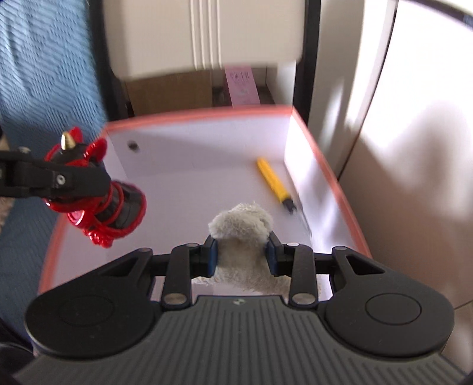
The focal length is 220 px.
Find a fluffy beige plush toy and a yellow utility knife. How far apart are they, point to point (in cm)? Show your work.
Fluffy beige plush toy: at (241, 224), depth: about 11.5 cm
Yellow utility knife: at (273, 180), depth: about 36.3 cm
Offset in the image plane: about 6.2 cm
Depth offset = 36.3 - 11.5 = 24.8 cm
Straight-line distance = sqrt(offset in the image plane^2 + depth offset^2) = sqrt(6.2^2 + 24.8^2) = 25.6 cm
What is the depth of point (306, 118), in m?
0.380
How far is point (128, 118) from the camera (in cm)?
32.6
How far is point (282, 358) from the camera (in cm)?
3.5
